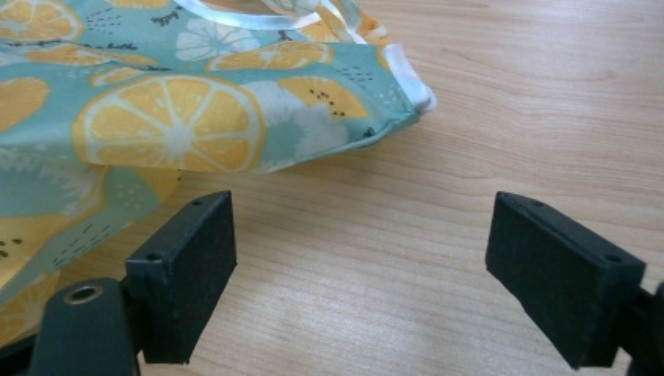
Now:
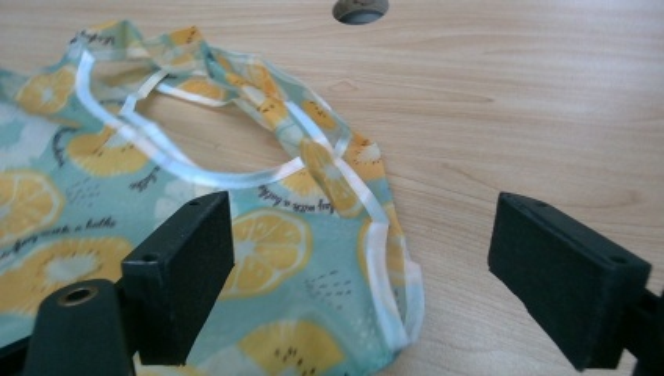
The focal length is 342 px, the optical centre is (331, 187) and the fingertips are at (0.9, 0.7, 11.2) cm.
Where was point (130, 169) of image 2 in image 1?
[153, 6]
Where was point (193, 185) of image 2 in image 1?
[215, 23]
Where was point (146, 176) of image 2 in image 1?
[169, 13]
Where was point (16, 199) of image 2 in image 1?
[34, 21]
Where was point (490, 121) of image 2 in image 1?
[486, 20]
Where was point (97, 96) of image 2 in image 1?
out of view
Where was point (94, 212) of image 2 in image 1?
[115, 38]
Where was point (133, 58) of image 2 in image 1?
out of view
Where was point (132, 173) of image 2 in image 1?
[154, 9]
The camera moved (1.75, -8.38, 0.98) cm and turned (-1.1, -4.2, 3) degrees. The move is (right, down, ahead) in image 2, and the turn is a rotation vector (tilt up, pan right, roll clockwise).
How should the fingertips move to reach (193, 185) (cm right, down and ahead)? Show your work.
Match in image 1: (215, 23)
Lens distortion: small
With the camera's turn undone = (215, 23) rotated by (1.1, 4.2, -3) degrees = (233, 24)
Parallax in y = 24 − 185 = -161 px
Pixels from centre = 24 − 187 = -163 px
Depth = (focal length × move down − pixels from centre × move ahead) / parallax = (342 × (-8.38) − (-163) × 0.98) / (-161) = (-2865.96 − (-159.74)) / (-161) = -2706.22 / (-161) = 16.8 cm
Right of the camera = (x − centre x) × depth / focal length = (193 − 331) × 16.8 / 342 = -6.8 cm
Down from the camera = (y − centre y) × depth / focal length = (185 − 187) × 16.8 / 342 = -0.1 cm
From the fingertips = (right, down, depth) − fingertips = (-6.8, -0.1, 16.8) − (0.9, 0.7, 11.2) = (-7.7, -0.8, 5.6) cm
Between the fingers? no
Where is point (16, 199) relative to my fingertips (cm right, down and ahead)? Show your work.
Match in image 1: (34, 21)
Lens distortion: small
With the camera's turn undone = (34, 21) rotated by (1.1, 4.2, -3) degrees = (65, 37)
Parallax in y = 37 − 199 = -162 px
Pixels from centre = 37 − 187 = -150 px
Depth = (focal length × move down − pixels from centre × move ahead) / parallax = (342 × (-8.38) − (-150) × 0.98) / (-162) = (-2865.96 − (-147)) / (-162) = -2718.96 / (-162) = 16.8 cm
Right of the camera = (x − centre x) × depth / focal length = (16 − 331) × 16.8 / 342 = -15.5 cm
Down from the camera = (y − centre y) × depth / focal length = (199 − 187) × 16.8 / 342 = 0.6 cm
From the fingertips = (right, down, depth) − fingertips = (-15.5, 0.6, 16.8) − (0.9, 0.7, 11.2) = (-16.4, -0.1, 5.6) cm
Between the fingers? no
